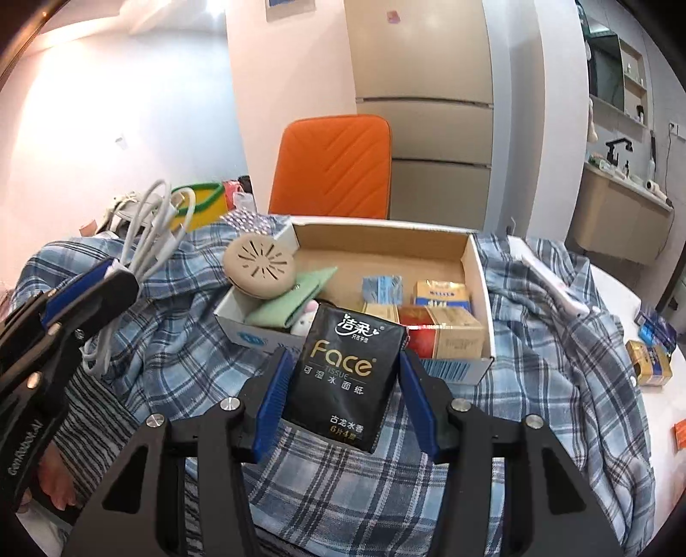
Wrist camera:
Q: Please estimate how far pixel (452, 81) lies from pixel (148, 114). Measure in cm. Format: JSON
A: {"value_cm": 271.5}
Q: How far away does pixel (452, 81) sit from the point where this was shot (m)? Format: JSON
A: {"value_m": 0.659}
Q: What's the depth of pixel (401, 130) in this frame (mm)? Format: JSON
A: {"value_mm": 839}
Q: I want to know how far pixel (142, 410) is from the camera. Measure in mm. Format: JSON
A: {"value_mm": 177}
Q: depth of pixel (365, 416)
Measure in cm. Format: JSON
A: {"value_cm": 10.2}
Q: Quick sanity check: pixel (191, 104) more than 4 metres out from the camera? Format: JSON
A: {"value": false}
